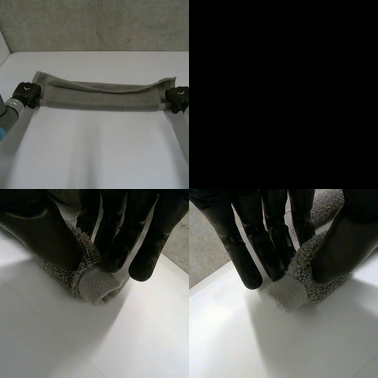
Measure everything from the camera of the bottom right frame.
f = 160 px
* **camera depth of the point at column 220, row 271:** 0.500 meters
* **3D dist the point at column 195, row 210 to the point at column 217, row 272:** 0.194 meters
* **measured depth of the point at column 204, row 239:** 0.513 meters
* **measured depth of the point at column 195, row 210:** 0.484 meters
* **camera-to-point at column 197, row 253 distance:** 0.519 meters
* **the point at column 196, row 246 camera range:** 0.512 meters
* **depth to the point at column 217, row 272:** 0.514 meters
